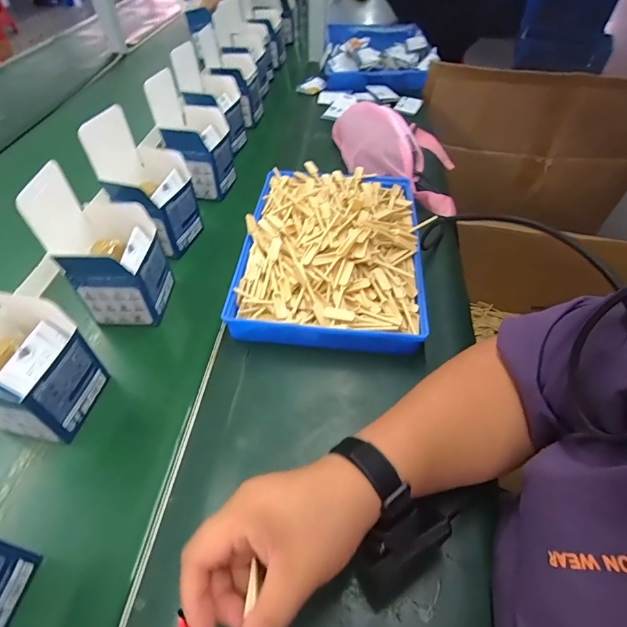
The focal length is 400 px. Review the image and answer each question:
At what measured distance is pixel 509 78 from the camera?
85.7 cm

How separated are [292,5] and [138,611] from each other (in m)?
1.463

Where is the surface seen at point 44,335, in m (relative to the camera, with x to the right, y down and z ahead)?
(-0.261, 0.020, 0.387)

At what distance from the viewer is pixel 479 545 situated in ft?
1.104

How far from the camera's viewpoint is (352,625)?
0.318 meters

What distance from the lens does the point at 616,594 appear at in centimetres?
22.2

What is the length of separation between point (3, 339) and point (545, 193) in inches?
48.17

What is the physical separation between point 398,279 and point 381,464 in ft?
0.824

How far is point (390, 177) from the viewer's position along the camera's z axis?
63.0 cm

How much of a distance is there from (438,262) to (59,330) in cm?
45.3

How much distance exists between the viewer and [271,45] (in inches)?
38.69

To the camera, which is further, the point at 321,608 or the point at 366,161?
the point at 366,161

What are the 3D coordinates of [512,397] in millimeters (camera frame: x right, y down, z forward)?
(164, 68, 333)

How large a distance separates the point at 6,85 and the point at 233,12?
2.299 ft

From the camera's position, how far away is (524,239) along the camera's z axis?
88.4 cm

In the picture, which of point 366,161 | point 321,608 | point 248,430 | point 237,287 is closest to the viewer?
point 321,608

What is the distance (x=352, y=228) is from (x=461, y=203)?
0.772 metres

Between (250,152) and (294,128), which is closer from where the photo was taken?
(294,128)

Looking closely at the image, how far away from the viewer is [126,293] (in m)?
0.453

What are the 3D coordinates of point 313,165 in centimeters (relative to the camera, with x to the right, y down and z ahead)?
(0.0, -24.3, 63.6)

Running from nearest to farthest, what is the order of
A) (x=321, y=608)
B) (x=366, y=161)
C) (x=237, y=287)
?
1. (x=321, y=608)
2. (x=237, y=287)
3. (x=366, y=161)

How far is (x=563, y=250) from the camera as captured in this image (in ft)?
2.927

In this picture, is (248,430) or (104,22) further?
(104,22)
